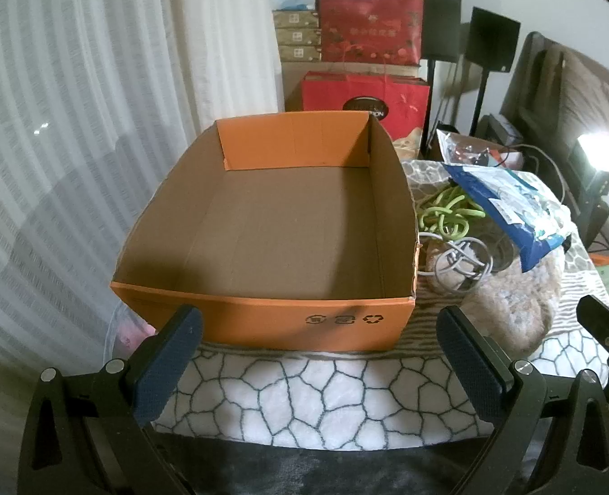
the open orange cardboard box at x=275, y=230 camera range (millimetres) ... 343
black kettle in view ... N.
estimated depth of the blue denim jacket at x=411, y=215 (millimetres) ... Blue denim jacket not found.
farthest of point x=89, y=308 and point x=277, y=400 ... point x=89, y=308
